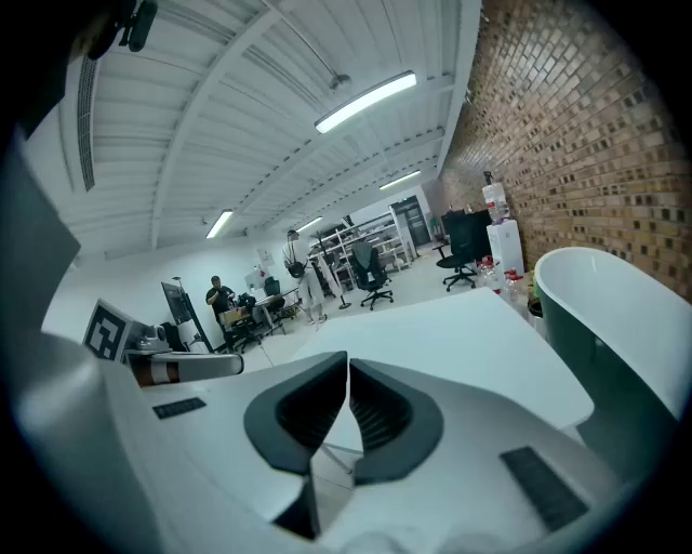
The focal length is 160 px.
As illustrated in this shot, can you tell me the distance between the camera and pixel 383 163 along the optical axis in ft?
11.071

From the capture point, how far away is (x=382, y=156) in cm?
293.0

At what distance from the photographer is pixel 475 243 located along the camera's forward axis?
1982 mm

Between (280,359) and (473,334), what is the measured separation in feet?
7.822

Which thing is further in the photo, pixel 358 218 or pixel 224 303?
pixel 358 218

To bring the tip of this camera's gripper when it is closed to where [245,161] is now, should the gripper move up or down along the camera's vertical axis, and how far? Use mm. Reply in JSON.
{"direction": "up", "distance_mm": 1710}

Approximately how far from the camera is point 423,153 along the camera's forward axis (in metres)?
3.168

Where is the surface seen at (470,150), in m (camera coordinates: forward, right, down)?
(1.670, 1.774, -1.791)

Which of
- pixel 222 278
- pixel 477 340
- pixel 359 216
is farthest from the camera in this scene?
pixel 359 216

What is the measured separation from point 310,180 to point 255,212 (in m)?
1.651

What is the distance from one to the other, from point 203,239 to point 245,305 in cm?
217.7

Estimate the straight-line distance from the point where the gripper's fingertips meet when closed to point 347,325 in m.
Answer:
0.670

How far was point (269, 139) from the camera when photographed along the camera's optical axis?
1.655 metres

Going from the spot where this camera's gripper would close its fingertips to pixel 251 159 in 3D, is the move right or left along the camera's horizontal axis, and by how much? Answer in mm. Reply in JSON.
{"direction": "left", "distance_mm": 1408}

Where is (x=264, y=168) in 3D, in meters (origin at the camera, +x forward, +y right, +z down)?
(2.205, -1.362, -1.738)

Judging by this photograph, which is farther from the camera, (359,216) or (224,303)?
(359,216)

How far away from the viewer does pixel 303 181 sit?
3138 mm

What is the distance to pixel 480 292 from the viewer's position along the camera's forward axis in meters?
0.538

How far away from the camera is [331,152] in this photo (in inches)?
96.23

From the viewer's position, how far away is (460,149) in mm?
1970

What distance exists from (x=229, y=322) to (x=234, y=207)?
2.391 metres

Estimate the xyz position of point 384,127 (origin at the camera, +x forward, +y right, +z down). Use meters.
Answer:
(2.079, 0.592, -2.406)

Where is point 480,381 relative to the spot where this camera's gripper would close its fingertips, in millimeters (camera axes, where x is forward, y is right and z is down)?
(133, 275, 163)

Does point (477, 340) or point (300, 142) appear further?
point (300, 142)

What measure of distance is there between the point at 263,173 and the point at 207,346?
3.377 meters

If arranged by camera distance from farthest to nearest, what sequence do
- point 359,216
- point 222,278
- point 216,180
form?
point 359,216 → point 222,278 → point 216,180

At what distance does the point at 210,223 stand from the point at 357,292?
157.73 inches
